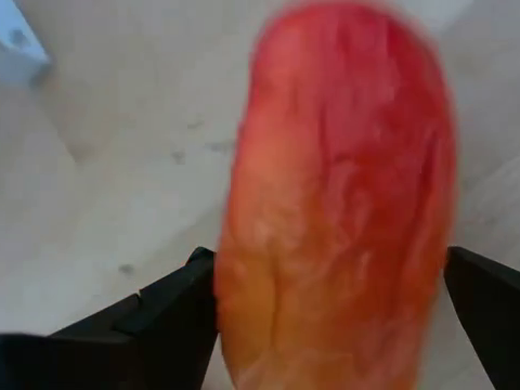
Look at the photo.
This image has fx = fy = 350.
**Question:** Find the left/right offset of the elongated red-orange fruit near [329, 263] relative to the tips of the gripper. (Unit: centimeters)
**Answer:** Left: 0.5 cm

